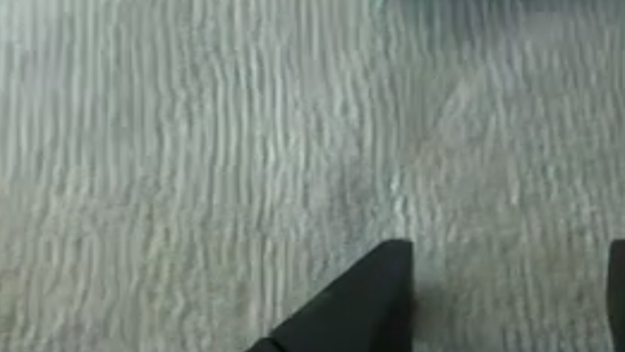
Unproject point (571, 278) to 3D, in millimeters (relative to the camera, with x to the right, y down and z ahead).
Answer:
(42, 17, 121)

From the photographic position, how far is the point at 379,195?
0.426 feet

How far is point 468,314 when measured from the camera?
0.122 meters

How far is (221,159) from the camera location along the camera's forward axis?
136 mm

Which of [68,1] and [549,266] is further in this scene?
[68,1]

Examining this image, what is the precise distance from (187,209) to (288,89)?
0.026 metres

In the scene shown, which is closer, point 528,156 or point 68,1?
point 528,156

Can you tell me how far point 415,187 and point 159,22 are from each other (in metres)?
0.056

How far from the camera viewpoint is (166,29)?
14.5 centimetres

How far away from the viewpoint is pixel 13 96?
0.477ft

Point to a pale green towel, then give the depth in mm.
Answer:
[159, 137], 139 mm

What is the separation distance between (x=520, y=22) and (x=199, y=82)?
0.190 ft

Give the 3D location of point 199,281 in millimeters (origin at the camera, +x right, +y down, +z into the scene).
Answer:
(-17, 17, 131)

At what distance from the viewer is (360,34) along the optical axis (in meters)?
0.139

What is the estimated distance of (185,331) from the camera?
0.425 ft

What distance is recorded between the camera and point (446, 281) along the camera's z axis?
12.4 cm

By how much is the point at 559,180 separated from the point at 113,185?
75 millimetres
